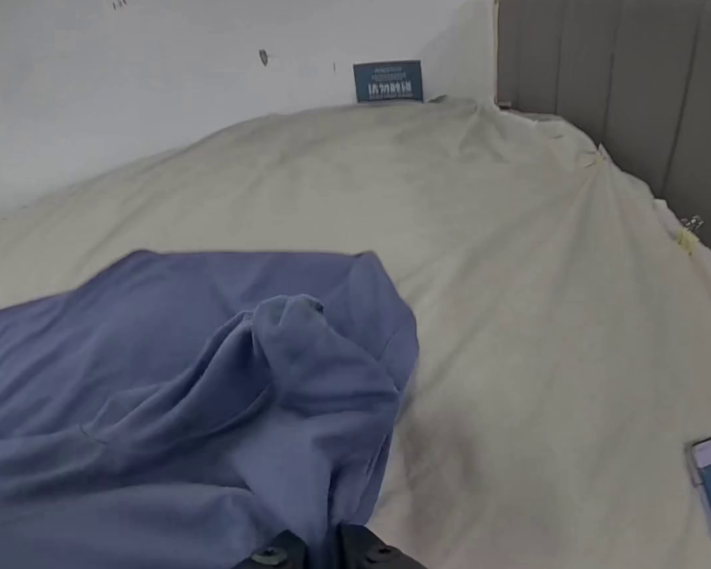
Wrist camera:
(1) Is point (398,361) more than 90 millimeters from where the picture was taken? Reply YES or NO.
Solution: YES.
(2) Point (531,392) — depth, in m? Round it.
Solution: 0.21 meters or so.
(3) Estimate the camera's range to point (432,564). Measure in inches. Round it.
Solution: Around 6 inches.
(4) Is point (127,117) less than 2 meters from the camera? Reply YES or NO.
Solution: YES.
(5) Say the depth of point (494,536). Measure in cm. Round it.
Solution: It's about 15 centimeters away.
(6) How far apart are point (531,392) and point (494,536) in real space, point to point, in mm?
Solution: My estimate is 92 millimeters.
